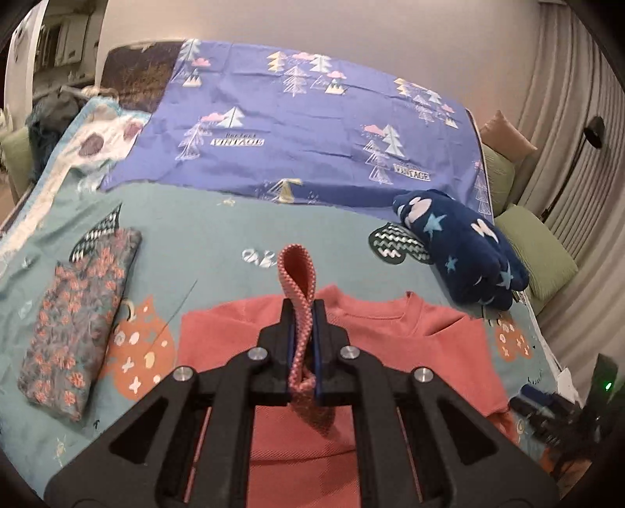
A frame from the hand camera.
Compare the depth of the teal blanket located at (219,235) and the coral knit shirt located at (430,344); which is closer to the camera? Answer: coral knit shirt
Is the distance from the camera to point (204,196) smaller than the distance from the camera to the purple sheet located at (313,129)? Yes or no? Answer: Yes
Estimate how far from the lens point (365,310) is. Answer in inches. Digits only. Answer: 10.6
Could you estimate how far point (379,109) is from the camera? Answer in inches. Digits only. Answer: 31.9
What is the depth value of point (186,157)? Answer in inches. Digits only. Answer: 23.2
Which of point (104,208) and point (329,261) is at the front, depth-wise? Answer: point (329,261)
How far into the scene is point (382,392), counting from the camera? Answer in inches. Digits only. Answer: 2.2
